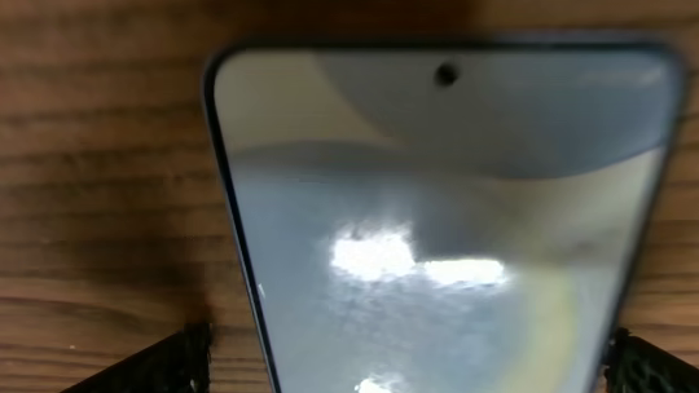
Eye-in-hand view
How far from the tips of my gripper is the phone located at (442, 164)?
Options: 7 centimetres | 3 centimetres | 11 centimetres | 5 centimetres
5 centimetres
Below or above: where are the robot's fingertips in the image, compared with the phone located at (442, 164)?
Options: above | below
below
